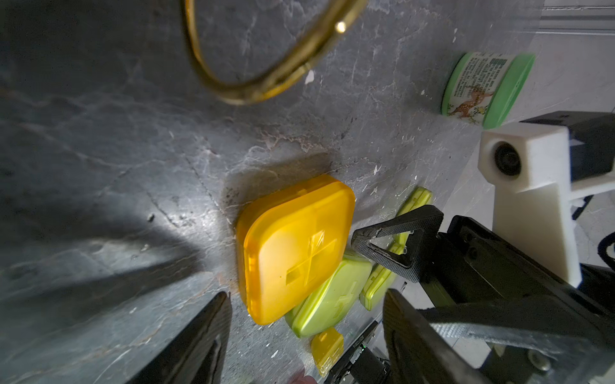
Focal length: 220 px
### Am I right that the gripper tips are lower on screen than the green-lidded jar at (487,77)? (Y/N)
Y

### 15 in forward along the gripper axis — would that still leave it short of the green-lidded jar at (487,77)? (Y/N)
N

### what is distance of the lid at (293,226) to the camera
about 3.8 in

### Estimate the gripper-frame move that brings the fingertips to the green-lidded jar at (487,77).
6.4 in right, 3.2 in up, 5.9 in forward

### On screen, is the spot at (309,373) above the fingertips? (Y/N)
N

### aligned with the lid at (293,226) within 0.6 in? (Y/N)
N

